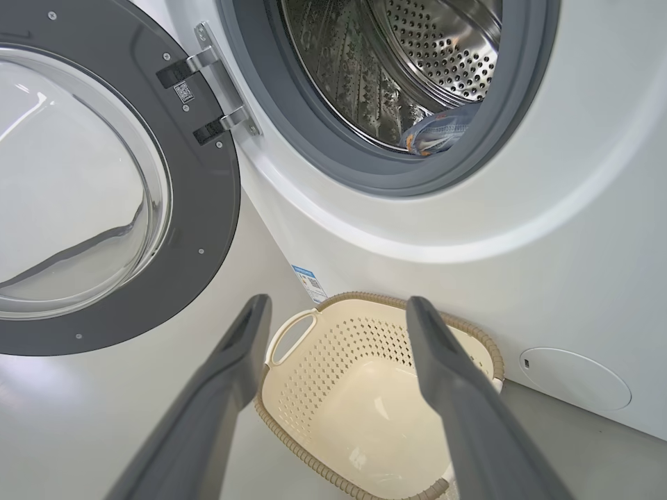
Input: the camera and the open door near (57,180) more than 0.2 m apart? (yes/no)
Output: yes
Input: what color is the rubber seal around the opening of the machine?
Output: the seal is gray.
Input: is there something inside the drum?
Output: yes, there's a bluish item lying near the front of the drum.
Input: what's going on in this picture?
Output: a gripper is held over a cream plastic basket on the floor in front of a white front-loading washing machine with its round door swung open.
